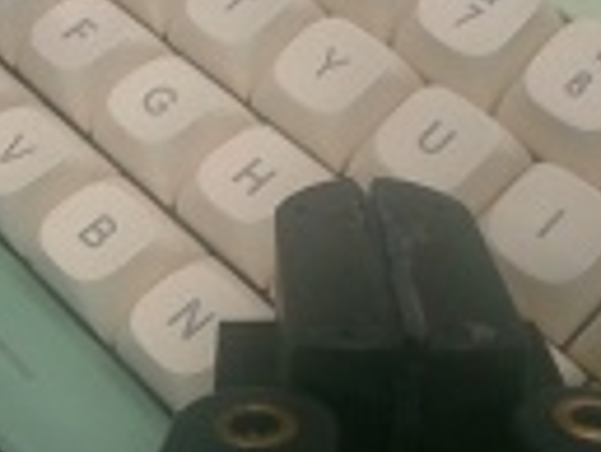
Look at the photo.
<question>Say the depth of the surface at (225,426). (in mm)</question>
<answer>71 mm</answer>
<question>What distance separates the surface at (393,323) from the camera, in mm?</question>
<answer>79 mm</answer>
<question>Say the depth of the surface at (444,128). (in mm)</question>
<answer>131 mm</answer>
